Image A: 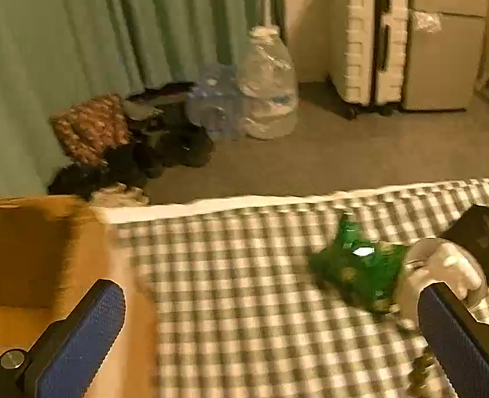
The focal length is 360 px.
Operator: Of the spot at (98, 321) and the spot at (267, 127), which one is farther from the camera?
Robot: The spot at (267, 127).
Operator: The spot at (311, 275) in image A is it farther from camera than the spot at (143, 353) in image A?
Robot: Yes.
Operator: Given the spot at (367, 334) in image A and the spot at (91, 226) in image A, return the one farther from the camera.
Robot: The spot at (367, 334) in image A.
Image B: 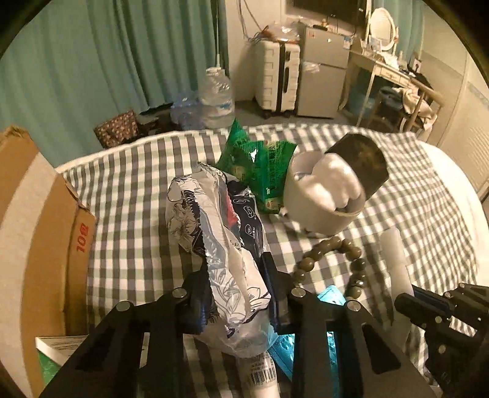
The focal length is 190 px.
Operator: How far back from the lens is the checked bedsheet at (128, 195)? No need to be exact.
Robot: Approx. 19 cm.
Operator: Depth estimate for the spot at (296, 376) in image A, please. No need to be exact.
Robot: Approx. 25 cm.
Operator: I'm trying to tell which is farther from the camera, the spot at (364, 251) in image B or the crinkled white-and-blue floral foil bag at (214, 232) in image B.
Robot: The spot at (364, 251) in image B.
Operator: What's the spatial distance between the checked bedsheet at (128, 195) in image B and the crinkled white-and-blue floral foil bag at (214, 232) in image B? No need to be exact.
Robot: Approx. 15 cm.
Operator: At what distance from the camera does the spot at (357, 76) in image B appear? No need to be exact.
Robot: Approx. 120 cm.
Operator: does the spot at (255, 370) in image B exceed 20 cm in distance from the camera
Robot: No.
